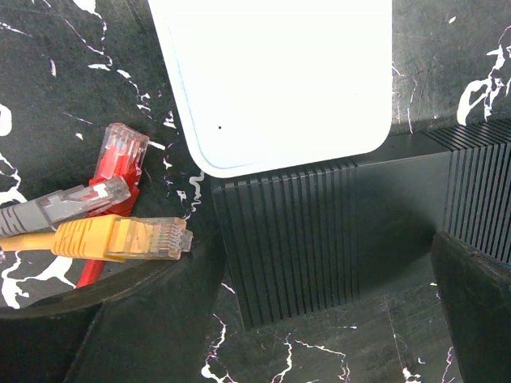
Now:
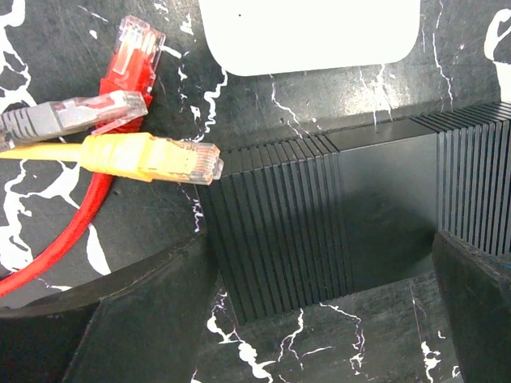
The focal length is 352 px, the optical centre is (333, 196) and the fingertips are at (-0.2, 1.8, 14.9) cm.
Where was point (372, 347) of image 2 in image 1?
[356, 377]
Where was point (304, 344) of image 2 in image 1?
[294, 380]
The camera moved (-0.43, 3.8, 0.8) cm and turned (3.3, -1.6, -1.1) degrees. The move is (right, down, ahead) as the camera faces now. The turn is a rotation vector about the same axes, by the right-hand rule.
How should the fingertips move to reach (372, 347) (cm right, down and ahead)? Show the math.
Match in image 1: (356, 377)
Lens distortion: small
Corrected for the turn = (356, 377) rotated by (-3.3, 1.6, 1.1) degrees = (363, 404)
Shift in y = 404 - 347 = 57 px
Pixels from centre = 404 - 196 = 208 px
Depth = (focal length * move down - pixels from centre * move ahead) / shift = (352 * 3.8 - 208 * 0.8) / 57 = (1337.6 - 166.4) / 57 = 1171.2 / 57 = 20.5 cm
Right of the camera = (x - centre x) * depth / focal length = (372 - 333) * 20.5 / 352 = 2.3 cm
Down from the camera = (y - centre y) * depth / focal length = (347 - 196) * 20.5 / 352 = 8.8 cm
Offset = (right, down, depth) - fingertips = (2.3, 8.8, 20.5) - (-0.2, 1.8, 14.9) = (2.5, 7.0, 5.6) cm
Would closing now pinch that exact spot? no
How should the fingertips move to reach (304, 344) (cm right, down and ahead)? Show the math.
Match in image 1: (294, 380)
Lens distortion: small
Corrected for the turn = (294, 380) rotated by (-3.3, 1.6, 1.1) degrees = (299, 405)
Shift in y = 405 - 344 = 61 px
Pixels from centre = 405 - 196 = 209 px
Depth = (focal length * move down - pixels from centre * move ahead) / shift = (352 * 3.8 - 209 * 0.8) / 61 = (1337.6 - 167.2) / 61 = 1170.4 / 61 = 19.2 cm
Right of the camera ~ -1.5 cm
Down from the camera ~ 8.2 cm
Offset = (right, down, depth) - fingertips = (-1.5, 8.2, 19.2) - (-0.2, 1.8, 14.9) = (-1.3, 6.4, 4.3) cm
Would closing now pinch that exact spot? no
